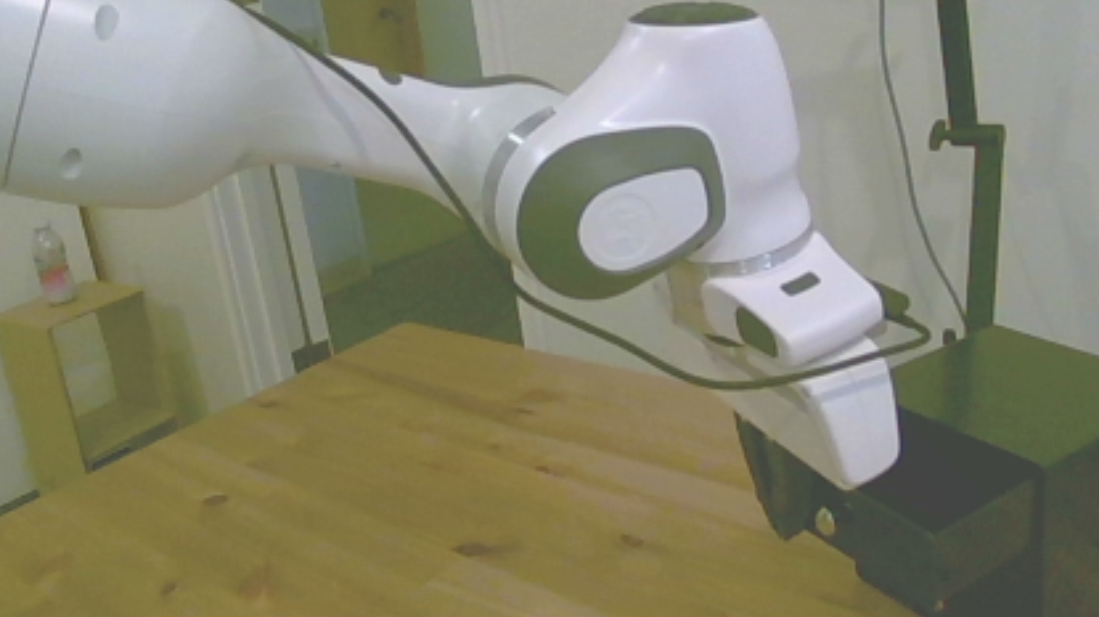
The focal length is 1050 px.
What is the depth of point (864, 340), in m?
0.547
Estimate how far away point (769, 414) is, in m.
0.600
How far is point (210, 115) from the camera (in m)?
0.424
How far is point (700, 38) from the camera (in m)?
0.514
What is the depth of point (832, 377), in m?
0.533
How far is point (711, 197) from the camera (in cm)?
51.7
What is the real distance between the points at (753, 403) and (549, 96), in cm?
21.6
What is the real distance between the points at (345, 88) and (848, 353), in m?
0.296
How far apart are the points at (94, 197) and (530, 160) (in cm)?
19.3
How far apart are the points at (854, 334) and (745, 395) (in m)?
0.106
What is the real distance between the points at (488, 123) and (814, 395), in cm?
22.2
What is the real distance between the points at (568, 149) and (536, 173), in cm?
1.9
